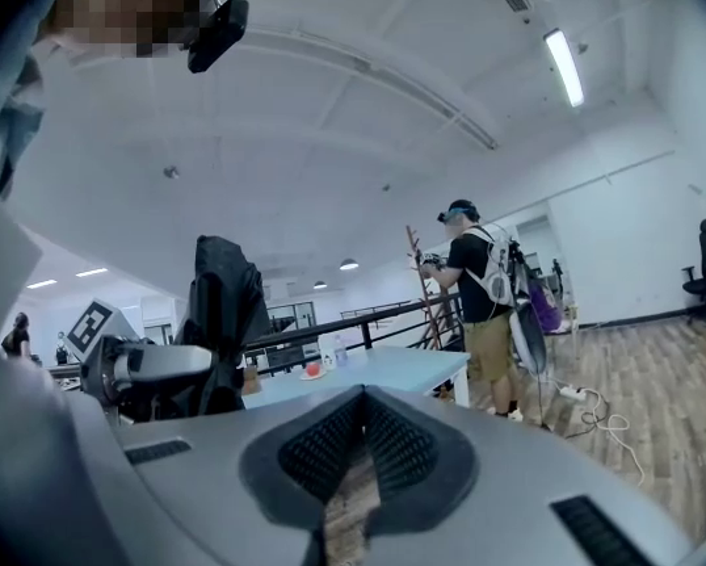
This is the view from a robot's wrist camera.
Operator: At what distance from the camera does the point at column 473, row 276 appear in m? Roughly is fine.
Robot: 1.0
Operator: Where in the image can you see a person? Not visible? Then just say "unknown".
Robot: column 477, row 285
